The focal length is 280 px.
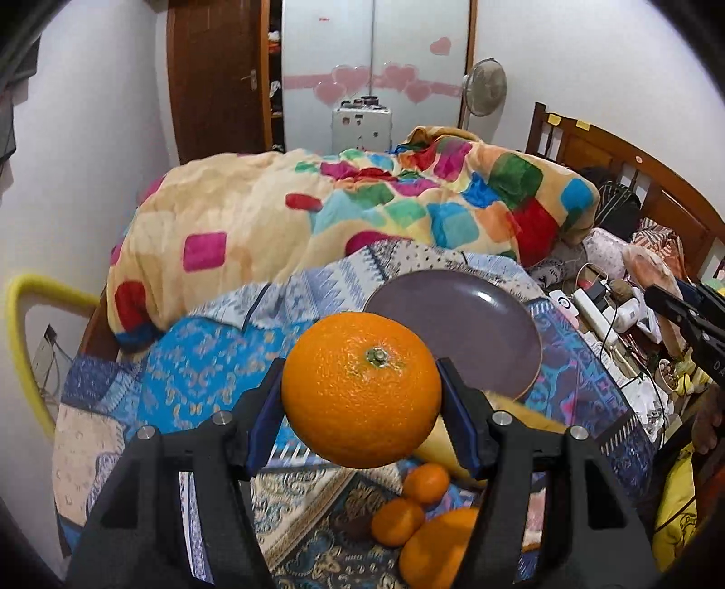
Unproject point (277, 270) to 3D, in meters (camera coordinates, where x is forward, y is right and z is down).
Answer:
(0.451, -0.143, -0.036)

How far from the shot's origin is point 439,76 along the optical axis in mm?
1567

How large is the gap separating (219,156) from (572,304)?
3.776 feet

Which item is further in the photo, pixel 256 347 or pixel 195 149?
pixel 195 149

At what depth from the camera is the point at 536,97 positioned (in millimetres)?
1122

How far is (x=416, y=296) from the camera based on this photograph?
1.062ft

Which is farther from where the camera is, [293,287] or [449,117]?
[449,117]

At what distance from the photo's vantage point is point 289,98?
150.3 cm

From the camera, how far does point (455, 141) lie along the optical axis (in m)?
0.806

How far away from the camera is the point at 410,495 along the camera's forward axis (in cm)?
15.0

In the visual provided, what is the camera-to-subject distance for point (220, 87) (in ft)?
5.394

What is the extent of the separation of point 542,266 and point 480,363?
505 millimetres

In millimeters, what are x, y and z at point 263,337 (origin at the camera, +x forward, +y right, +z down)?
(280, -105, 48)

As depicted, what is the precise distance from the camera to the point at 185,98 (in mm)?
1588

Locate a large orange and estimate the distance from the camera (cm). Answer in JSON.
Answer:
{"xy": [361, 390], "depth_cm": 8.2}

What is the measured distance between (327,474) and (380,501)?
0.047 metres

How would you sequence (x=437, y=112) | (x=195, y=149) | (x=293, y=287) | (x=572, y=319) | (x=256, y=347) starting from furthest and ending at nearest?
(x=195, y=149) > (x=437, y=112) > (x=572, y=319) > (x=293, y=287) > (x=256, y=347)

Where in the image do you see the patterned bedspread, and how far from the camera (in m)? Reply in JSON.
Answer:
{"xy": [190, 354], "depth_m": 0.257}

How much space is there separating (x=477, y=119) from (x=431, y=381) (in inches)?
90.10

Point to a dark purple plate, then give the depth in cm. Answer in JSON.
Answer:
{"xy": [458, 325], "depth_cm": 29.5}
